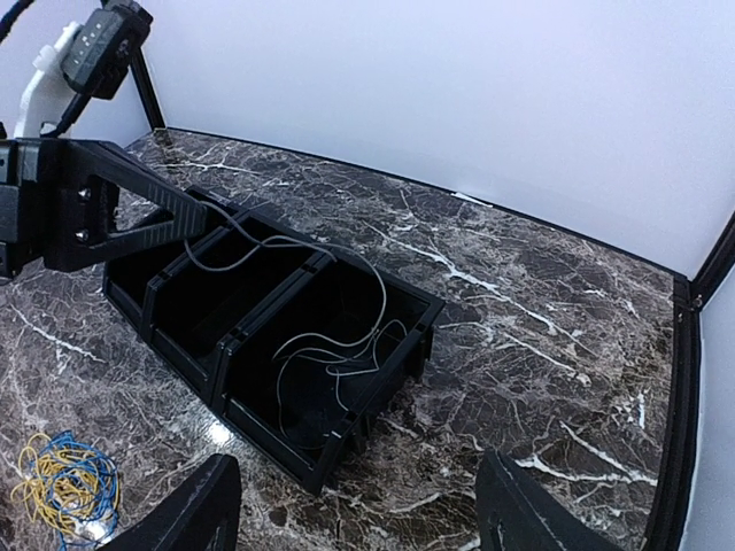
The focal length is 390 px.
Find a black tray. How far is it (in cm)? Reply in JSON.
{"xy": [175, 316], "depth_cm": 38.0}
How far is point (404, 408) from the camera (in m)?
0.336
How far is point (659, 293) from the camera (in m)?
0.395
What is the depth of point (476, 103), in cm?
47.4
